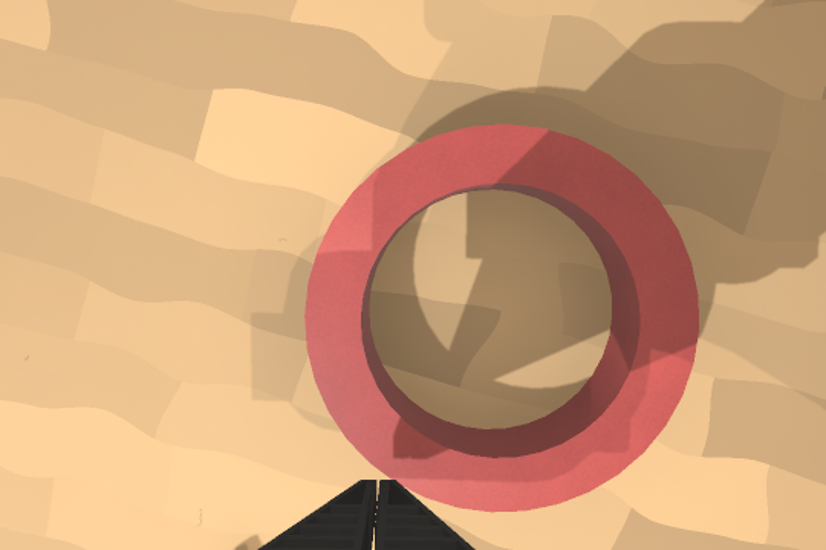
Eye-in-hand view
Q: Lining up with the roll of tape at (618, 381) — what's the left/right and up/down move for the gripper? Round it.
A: Right: 0.07 m, then up: 0.03 m.
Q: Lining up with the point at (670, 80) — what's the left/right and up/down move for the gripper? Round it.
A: Right: 0.09 m, then up: 0.11 m.
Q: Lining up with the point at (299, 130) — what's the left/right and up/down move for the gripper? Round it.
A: Left: 0.03 m, then up: 0.10 m.
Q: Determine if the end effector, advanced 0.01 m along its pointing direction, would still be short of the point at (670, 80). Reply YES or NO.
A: YES.
